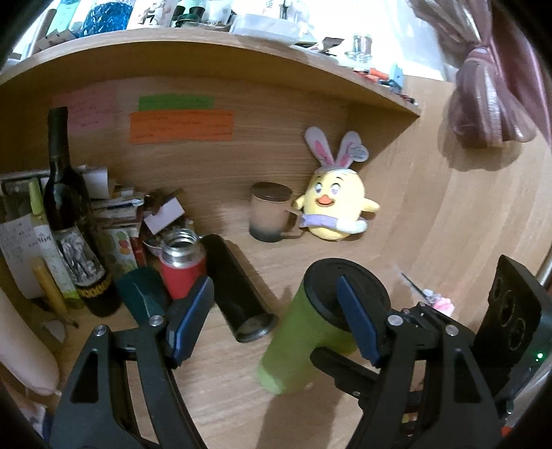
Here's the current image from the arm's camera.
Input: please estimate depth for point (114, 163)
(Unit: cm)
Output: 30.6 cm
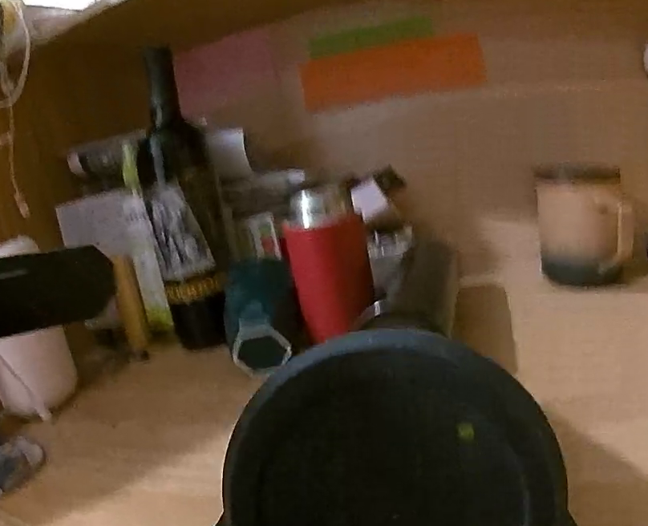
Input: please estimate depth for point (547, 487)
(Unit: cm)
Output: 7.5 cm
